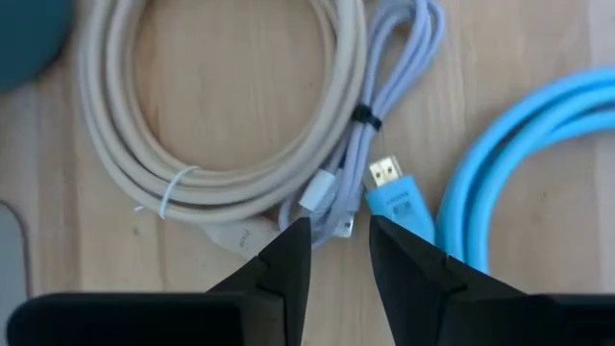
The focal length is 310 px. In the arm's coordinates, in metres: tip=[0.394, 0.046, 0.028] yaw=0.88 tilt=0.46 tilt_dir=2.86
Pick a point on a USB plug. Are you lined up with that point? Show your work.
USB plug: pixel (396, 196)
Going straight down, the gripper lands at: (342, 224)
Offset right in the picture ~ 0.020 m
Offset up in the picture ~ 0.011 m
Picture right, in the arm's axes = (cos(yaw), sin(yaw)) = (cos(0.88), sin(0.88)) = (0.637, 0.771)
Picture up, in the arm's axes = (-sin(yaw), cos(yaw)) = (-0.771, 0.637)
Move = offset right * picture right + offset up * picture up = 0.020 * (0.637, 0.771) + 0.011 * (-0.771, 0.637) = (0.004, 0.022) m
New position = tip + move = (0.394, 0.046) + (0.004, 0.022) = (0.398, 0.068) m
Distance to move = sqrt(0.004**2 + 0.022**2) = 0.022 m
Lined up (within 0.02 m)? 0.022 >= 0.02, so no
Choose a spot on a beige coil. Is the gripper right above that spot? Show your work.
Beige coil: pixel (208, 114)
Going straight down, the gripper lands at: (342, 224)
Offset right in the picture ~ -0.064 m
Offset up in the picture ~ 0.047 m
Picture right, in the arm's axes = (cos(yaw), sin(yaw)) = (cos(0.88), sin(0.88)) = (0.637, 0.771)
Picture up, in the arm's axes = (-sin(yaw), cos(yaw)) = (-0.771, 0.637)
Move = offset right * picture right + offset up * picture up = -0.064 * (0.637, 0.771) + 0.047 * (-0.771, 0.637) = (-0.077, -0.019) m
New position = tip + move = (0.394, 0.046) + (-0.077, -0.019) = (0.317, 0.027) m
Distance to move = sqrt((-0.077)**2 + (-0.019)**2) = 0.079 m
Lined up (within 0.02 m)? 0.079 >= 0.02, so no
